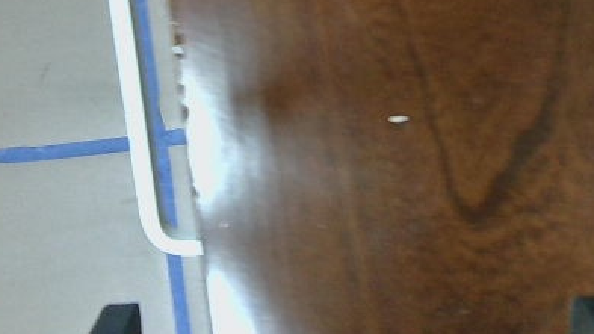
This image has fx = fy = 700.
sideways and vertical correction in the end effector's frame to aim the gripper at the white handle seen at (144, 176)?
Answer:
left 9.2 cm, down 2.2 cm
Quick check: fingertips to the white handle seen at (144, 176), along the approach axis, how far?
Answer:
19.8 cm
